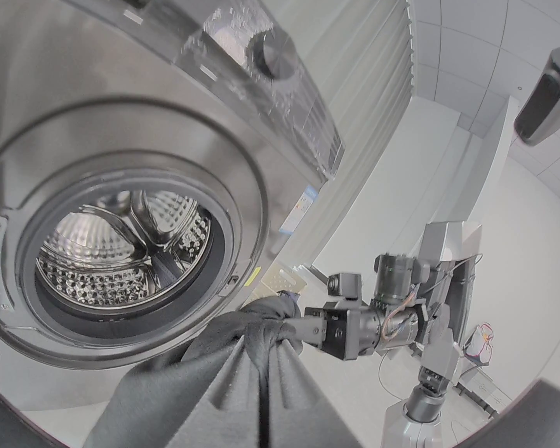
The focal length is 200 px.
Input: What is the depth separation between the surface at (369, 329) and the surface at (191, 332), the farther of the two?
Output: 0.188 m
Input: Tell me the distance from the viewpoint to the surface at (180, 131).
Output: 0.177 m
Input: How far back from the lens is the surface at (124, 247)?
Output: 0.476 m
Input: Please tell me the depth of the surface at (385, 316) as seen from the camera.
Output: 0.213 m
